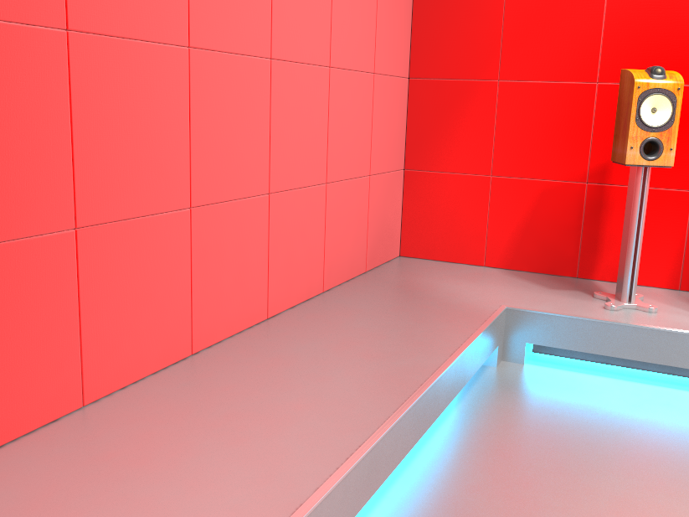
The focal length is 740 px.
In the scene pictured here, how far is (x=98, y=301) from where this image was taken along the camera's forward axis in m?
2.07

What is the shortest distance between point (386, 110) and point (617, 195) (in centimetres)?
125

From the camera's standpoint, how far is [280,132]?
2.89 metres

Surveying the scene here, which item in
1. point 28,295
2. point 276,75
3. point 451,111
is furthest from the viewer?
point 451,111

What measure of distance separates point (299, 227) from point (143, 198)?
1.01m

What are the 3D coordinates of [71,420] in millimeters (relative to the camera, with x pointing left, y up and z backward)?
(725, -430, -1984)

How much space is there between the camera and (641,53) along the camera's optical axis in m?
3.58

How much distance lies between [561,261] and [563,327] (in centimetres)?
81

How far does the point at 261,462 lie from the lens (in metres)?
1.78

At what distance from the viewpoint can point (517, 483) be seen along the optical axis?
7.30 feet

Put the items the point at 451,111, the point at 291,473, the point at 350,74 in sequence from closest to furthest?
1. the point at 291,473
2. the point at 350,74
3. the point at 451,111

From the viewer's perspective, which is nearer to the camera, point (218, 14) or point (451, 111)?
point (218, 14)

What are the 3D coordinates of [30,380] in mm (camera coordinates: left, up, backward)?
(790, -308, -1882)

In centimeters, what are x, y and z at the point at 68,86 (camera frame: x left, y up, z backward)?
(69, 43, -189)

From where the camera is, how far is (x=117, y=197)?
2096mm

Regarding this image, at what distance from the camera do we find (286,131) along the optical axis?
2926mm

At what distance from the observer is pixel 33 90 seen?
5.87 feet

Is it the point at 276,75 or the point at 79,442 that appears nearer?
the point at 79,442

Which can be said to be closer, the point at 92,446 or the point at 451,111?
the point at 92,446

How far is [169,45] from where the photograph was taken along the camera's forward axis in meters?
2.23

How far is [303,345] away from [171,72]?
3.38 ft

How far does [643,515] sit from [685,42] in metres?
2.39

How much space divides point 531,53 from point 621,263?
120 centimetres
